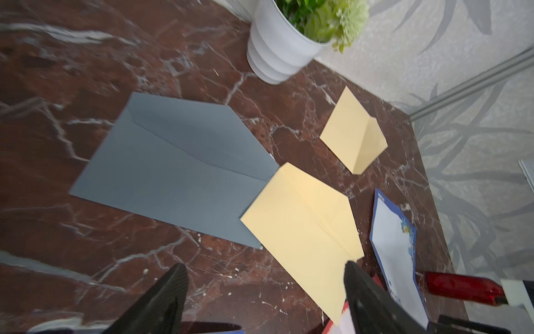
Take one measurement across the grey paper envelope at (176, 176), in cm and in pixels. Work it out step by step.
Actual span ≈ 16.1 cm
Opposite edges: (164, 221), (198, 102)
Span in pixels = √((198 - 164)² + (221 - 102)²) = 124 px
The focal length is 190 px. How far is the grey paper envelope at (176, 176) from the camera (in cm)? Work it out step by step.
Distance from the camera = focal length × actual span / span in pixels = 190 × 16.1 / 124 = 24.7 cm
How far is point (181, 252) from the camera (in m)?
0.216
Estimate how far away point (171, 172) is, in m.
0.234
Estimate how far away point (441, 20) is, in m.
0.441
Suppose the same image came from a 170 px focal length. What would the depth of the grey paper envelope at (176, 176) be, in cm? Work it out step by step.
Distance from the camera = focal length × actual span / span in pixels = 170 × 16.1 / 124 = 22.1 cm
